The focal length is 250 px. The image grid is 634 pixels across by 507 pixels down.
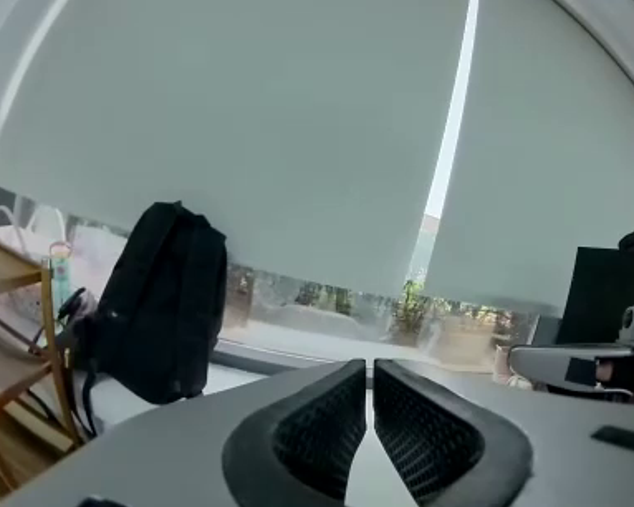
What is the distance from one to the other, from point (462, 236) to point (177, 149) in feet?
2.954

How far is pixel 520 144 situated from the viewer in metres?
0.676

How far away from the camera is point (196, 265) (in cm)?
61.0

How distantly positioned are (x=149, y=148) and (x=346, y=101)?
597mm

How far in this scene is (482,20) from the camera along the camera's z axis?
2.022 feet

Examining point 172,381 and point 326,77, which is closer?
point 172,381

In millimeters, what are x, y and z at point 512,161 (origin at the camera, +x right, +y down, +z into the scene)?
(688, -330, 682)

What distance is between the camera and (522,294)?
729mm

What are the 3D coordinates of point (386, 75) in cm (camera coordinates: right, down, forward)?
(20.0, -56.6, 65.6)

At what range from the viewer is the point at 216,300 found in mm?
631

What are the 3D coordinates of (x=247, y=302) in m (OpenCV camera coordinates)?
(-0.305, 0.212, 1.093)

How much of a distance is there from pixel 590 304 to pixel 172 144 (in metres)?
1.244

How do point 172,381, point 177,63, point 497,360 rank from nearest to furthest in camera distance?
point 172,381 < point 177,63 < point 497,360

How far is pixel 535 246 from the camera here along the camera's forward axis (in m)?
0.715

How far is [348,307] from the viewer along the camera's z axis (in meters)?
1.215

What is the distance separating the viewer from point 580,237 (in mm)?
730

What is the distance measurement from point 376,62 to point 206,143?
1.892 ft

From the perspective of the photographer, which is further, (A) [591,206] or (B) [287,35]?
(A) [591,206]

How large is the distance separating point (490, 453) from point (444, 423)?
22 millimetres

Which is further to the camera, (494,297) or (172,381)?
(494,297)

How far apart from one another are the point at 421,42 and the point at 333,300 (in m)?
1.147

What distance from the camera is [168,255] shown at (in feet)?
2.005

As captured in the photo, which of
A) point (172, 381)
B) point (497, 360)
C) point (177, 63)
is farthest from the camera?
point (497, 360)
